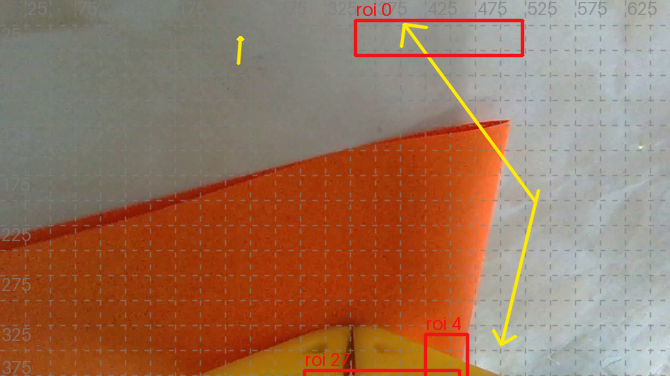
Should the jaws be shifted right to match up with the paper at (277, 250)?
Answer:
no
